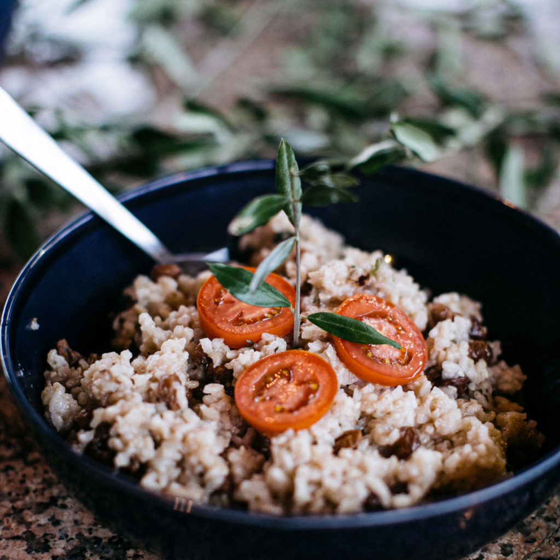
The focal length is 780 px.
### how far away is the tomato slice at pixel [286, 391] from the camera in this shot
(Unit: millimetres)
approx. 234 millimeters

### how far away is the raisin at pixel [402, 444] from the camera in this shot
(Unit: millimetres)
approx. 232 millimeters

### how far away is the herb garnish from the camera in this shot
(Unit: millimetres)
approx. 227 millimeters

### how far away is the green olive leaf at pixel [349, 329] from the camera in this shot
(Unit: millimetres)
approx. 240 millimeters

